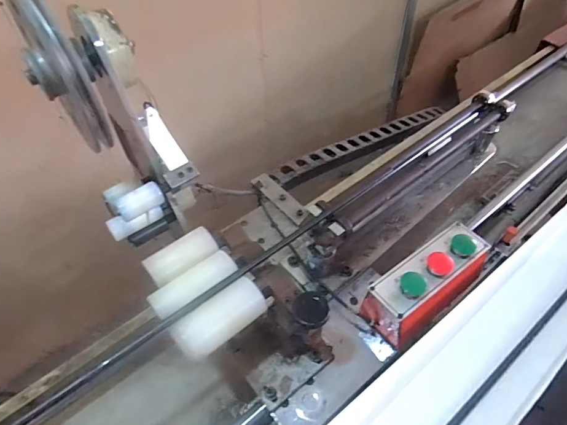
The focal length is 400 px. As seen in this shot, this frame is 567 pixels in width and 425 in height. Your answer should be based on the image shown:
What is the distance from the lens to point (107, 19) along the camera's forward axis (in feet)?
1.688

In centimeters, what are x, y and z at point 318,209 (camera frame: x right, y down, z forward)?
(5.8, -0.6, 65.2)

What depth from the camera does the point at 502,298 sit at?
684 mm

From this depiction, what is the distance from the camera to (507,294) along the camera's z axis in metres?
0.688

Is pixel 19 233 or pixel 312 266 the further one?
pixel 19 233

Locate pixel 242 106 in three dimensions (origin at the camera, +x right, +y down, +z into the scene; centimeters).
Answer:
(-13.7, -35.6, 133.7)

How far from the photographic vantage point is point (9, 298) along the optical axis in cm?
116.4

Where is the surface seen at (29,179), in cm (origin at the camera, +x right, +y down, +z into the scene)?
(-68.4, -9.0, 108.3)

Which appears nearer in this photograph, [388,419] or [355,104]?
[388,419]

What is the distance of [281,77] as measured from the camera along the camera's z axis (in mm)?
1387

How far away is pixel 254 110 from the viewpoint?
1359 millimetres

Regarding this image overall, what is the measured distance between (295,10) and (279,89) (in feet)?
0.843

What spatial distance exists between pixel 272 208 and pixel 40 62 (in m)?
0.478

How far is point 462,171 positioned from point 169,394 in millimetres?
777

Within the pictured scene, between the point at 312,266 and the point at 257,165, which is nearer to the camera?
the point at 312,266

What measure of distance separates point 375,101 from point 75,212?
1274 mm

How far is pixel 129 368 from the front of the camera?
29.41 inches

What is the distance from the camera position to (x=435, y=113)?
1.276 metres

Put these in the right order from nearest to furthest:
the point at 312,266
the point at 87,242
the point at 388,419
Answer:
the point at 388,419 < the point at 312,266 < the point at 87,242

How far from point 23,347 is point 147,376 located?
0.769 metres

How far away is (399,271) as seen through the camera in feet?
2.074

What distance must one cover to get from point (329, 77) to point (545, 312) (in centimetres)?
111.6

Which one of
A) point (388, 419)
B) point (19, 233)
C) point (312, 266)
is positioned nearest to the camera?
point (388, 419)
